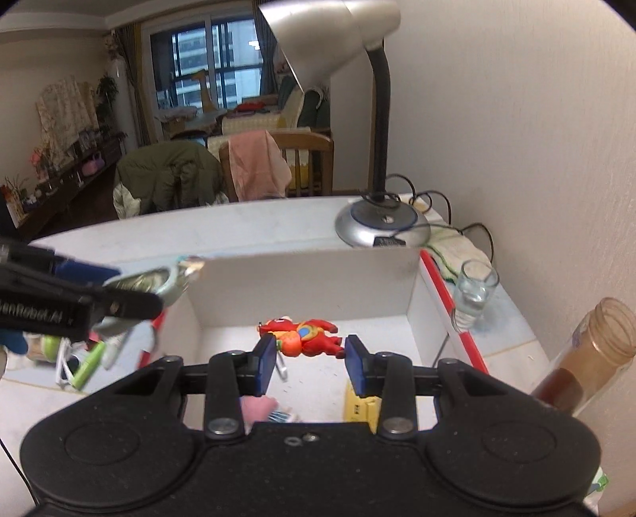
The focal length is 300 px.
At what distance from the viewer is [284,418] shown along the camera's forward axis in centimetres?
25.1

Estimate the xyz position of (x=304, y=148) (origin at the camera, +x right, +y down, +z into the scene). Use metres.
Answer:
(-0.034, -0.473, 1.080)

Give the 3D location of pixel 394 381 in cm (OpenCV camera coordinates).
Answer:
(2.3, 3.1, 7.8)

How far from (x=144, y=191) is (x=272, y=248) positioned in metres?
1.037

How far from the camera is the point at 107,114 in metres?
3.185

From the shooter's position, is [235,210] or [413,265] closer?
[413,265]

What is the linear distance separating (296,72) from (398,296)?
29.1cm

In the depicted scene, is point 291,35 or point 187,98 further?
point 187,98

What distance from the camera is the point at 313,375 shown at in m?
0.312

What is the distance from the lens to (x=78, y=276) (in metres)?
0.165

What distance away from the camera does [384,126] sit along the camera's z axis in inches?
18.22

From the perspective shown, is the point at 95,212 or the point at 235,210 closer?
the point at 235,210

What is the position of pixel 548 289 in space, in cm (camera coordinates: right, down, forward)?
(37.6, 2.9, 36.3)

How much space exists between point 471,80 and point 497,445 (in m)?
0.662

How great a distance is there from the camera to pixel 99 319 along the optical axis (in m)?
0.104

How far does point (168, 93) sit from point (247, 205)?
15.404ft

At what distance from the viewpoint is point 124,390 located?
0.066 m

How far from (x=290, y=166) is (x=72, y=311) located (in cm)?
125.6

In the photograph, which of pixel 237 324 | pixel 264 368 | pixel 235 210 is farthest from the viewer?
pixel 235 210

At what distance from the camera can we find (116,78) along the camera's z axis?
3.040 m

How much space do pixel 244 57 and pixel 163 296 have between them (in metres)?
4.890

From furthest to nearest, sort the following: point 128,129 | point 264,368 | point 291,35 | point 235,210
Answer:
1. point 128,129
2. point 235,210
3. point 291,35
4. point 264,368

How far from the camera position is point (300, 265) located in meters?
0.317
